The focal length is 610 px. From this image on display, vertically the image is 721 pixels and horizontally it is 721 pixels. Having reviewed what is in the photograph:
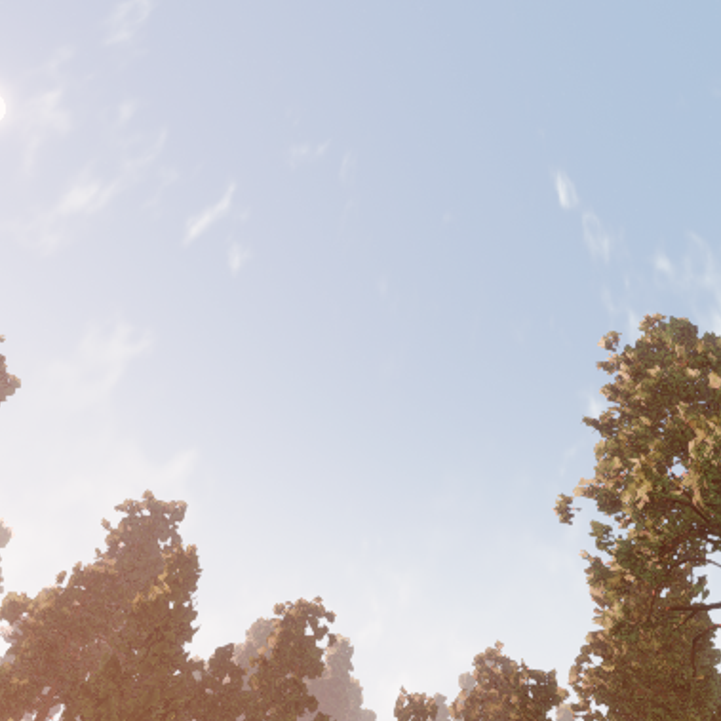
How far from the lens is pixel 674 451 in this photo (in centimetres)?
3946

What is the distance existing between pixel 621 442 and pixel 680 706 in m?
20.0

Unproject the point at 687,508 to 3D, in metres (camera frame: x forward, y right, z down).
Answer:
(36.93, 21.20, 9.81)

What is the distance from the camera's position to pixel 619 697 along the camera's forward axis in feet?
132

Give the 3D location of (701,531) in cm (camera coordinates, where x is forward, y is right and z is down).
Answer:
(3402, 2047, 1045)

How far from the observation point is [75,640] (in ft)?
180

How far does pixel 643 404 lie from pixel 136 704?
46.9m

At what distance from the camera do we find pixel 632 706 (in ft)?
132

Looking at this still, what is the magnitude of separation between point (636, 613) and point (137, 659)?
4363cm

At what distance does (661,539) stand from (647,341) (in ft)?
73.9

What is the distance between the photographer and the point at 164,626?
50999mm

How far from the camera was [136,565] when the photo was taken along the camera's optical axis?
207ft

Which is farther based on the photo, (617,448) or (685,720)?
(617,448)

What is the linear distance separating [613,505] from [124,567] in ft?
156

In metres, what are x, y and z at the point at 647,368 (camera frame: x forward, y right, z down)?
(48.65, 23.56, 1.07)

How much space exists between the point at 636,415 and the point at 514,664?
26125mm

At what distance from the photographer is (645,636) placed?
40530 millimetres

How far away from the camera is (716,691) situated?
37190mm

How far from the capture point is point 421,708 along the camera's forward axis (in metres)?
49.7
